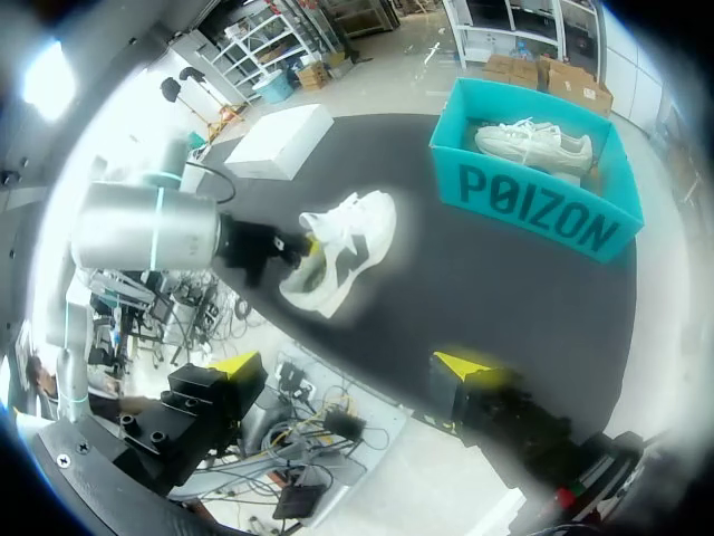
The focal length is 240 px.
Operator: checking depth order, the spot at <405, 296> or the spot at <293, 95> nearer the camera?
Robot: That's the spot at <405, 296>.
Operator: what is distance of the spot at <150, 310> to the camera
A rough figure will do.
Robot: It's about 1.58 metres away.
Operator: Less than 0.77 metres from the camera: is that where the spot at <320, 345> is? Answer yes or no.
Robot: Yes.
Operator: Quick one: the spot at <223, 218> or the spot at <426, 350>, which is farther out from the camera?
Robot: The spot at <426, 350>.
